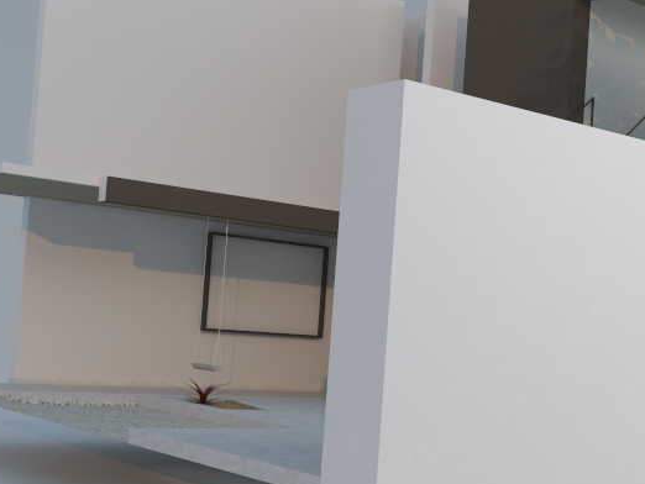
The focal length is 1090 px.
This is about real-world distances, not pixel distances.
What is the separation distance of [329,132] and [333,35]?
138cm

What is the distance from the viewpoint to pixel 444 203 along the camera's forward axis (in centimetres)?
619

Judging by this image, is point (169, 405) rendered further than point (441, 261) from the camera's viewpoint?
Yes

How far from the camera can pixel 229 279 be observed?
46.9ft

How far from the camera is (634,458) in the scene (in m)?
7.22

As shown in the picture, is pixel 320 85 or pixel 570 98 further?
pixel 320 85

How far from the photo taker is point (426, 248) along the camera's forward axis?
6101mm

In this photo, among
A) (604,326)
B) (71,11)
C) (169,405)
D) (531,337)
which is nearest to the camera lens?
(531,337)

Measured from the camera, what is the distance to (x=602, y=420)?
7026mm

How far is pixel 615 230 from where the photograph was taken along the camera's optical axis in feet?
23.4

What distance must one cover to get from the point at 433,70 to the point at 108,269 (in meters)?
5.49

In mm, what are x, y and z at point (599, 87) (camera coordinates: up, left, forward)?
(1878, -3362, 13460)

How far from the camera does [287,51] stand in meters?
15.0

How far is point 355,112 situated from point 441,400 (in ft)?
5.63

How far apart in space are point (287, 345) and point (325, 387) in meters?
0.91

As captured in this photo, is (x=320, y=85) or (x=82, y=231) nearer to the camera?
(x=82, y=231)

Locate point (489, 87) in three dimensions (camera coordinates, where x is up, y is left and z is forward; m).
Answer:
(1.98, -2.13, 14.11)

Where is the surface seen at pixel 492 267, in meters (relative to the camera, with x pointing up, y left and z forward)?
(-0.15, -0.99, 6.42)

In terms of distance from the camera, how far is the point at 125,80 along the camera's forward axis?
1344cm

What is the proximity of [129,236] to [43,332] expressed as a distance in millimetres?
1613

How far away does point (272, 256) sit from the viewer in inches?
580

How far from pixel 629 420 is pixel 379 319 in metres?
2.22

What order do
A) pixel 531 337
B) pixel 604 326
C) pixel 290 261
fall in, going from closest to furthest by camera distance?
pixel 531 337, pixel 604 326, pixel 290 261
